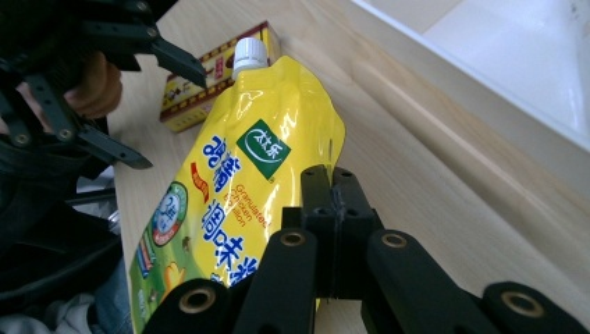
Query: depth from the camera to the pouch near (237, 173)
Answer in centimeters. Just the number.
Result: 14.9
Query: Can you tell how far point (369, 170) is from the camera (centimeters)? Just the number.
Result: 18.2
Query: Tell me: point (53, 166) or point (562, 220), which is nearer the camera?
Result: point (562, 220)
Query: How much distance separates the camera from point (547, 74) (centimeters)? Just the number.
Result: 15.4
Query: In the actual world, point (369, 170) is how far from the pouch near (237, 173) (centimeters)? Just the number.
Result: 8.0
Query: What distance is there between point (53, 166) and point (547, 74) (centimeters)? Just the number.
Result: 42.8
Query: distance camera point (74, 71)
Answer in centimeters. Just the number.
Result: 21.8
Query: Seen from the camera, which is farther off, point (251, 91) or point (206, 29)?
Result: point (206, 29)
